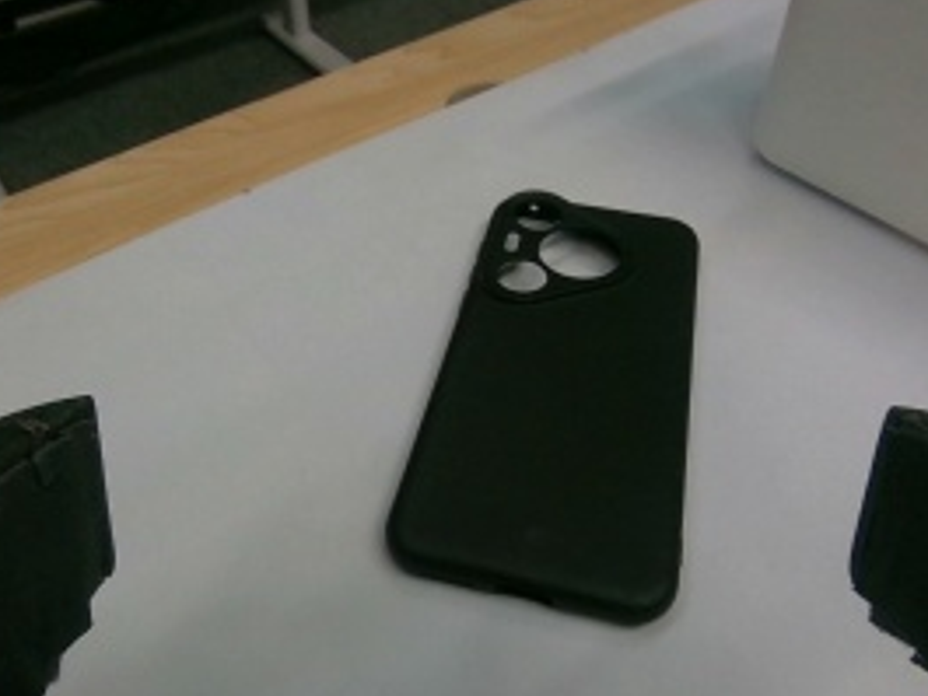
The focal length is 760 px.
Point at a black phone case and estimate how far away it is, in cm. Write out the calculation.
Pixel: (558, 410)
Edges: (438, 371), (687, 431)
Size in the image = sqrt((687 - 438)^2 + (431 - 371)^2) = 256 px
True size: about 7.6 cm
Depth = focal length * true size / size in the image = 760 * 7.6 / 256 = 22.6 cm
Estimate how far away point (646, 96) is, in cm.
36.3
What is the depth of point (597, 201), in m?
0.311
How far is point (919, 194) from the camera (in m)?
0.275
